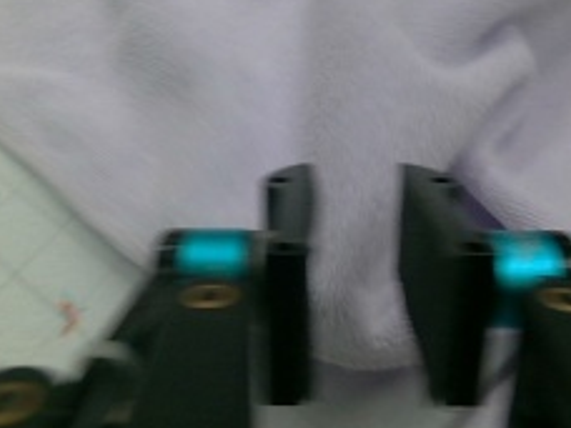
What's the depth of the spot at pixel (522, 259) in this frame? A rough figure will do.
approximately 3in

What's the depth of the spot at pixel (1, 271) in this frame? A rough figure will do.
approximately 7in

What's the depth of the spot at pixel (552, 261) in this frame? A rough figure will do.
approximately 3in

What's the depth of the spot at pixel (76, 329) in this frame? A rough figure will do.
approximately 6in

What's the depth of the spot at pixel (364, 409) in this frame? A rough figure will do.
approximately 6in

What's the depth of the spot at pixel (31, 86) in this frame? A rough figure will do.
approximately 8in

